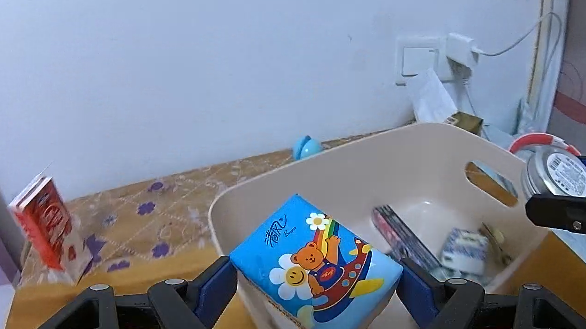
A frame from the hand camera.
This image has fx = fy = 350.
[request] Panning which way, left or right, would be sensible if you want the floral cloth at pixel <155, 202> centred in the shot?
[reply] Left
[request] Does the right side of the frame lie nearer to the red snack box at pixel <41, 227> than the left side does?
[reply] No
